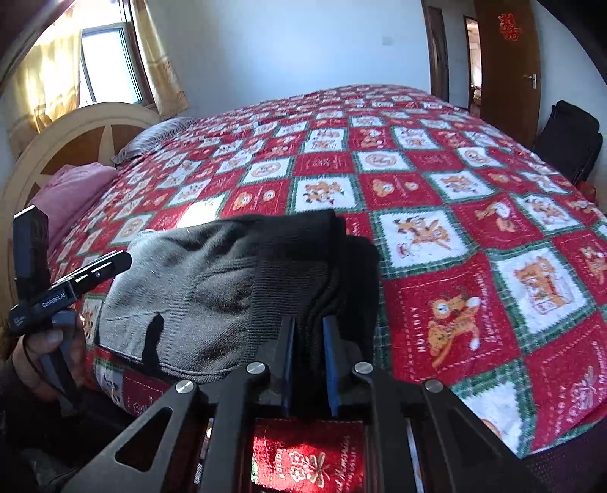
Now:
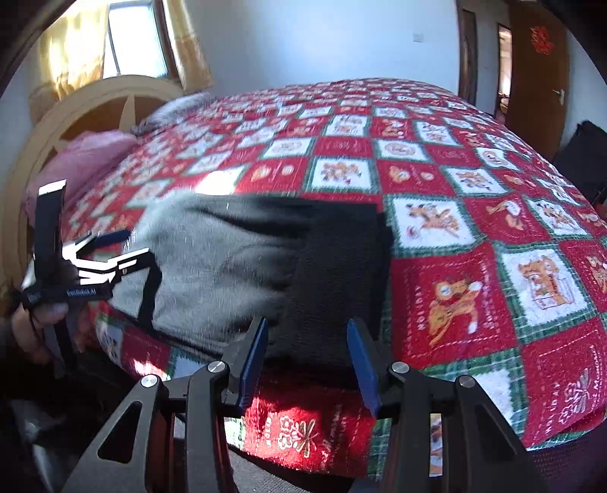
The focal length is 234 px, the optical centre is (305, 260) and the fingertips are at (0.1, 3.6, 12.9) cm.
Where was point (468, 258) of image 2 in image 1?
[463, 271]
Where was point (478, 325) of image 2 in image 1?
[479, 341]
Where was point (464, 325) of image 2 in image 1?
[466, 343]
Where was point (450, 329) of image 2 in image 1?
[452, 349]
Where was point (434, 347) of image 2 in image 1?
[438, 370]
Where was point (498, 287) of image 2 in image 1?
[496, 298]
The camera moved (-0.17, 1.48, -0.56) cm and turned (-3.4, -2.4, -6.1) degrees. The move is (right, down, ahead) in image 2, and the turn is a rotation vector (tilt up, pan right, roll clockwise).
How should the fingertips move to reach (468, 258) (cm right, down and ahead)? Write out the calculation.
In image 1: (463, 271)
Lens distortion: too large to triangulate
Depth: about 15.7 cm
Right of the camera: about 13.3 cm
Down from the camera: about -0.2 cm
Offset = (right, down, depth) - fingertips = (13.3, -0.2, 15.7) - (0.1, 3.6, 12.9) = (13.2, -3.8, 2.8) cm
Between the fingers? no
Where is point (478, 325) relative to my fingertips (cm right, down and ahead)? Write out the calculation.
In image 1: (479, 341)
Lens distortion: too large to triangulate
Depth: about 11.6 cm
Right of the camera: about 11.1 cm
Down from the camera: about 4.2 cm
Offset = (right, down, depth) - fingertips = (11.1, 4.2, 11.6) - (0.1, 3.6, 12.9) = (11.0, 0.6, -1.3) cm
Between the fingers? no
